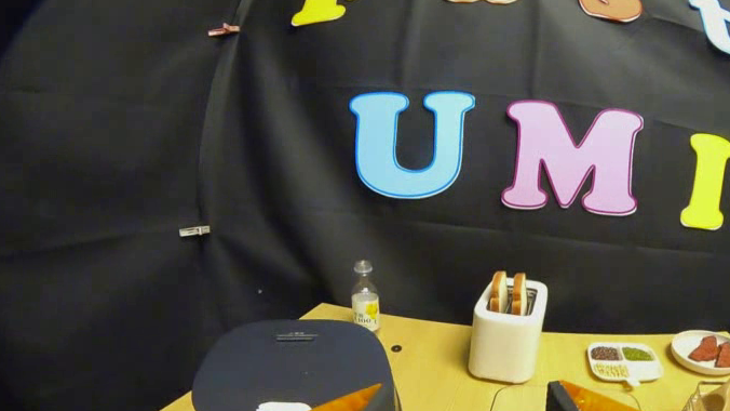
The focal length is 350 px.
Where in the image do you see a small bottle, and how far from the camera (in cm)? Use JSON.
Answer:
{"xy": [365, 296], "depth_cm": 74.7}

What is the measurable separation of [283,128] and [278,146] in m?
0.06

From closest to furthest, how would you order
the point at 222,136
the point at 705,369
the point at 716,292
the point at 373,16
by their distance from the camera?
the point at 705,369
the point at 716,292
the point at 373,16
the point at 222,136

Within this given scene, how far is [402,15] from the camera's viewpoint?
86.6cm

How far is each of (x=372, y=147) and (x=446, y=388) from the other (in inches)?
26.51

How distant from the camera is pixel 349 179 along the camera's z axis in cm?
93.4

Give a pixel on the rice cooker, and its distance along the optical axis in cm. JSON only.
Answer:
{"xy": [297, 392], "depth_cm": 30.0}

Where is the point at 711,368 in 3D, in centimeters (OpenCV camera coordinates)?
(63.9, 36.4, 33.5)

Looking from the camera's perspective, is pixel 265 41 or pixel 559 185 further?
pixel 265 41

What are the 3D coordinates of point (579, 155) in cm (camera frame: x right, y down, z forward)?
(50.5, -15.0, 70.8)

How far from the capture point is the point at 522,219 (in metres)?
0.77

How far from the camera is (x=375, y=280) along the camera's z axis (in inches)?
35.95

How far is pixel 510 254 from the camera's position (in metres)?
0.78

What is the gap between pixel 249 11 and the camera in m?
1.06

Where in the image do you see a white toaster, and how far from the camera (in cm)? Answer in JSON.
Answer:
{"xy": [507, 334], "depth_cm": 50.1}

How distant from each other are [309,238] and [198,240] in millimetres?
380

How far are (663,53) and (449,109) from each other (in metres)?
0.62

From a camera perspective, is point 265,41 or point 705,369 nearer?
point 705,369

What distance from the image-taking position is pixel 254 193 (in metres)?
1.03

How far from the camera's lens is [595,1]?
63.1 centimetres
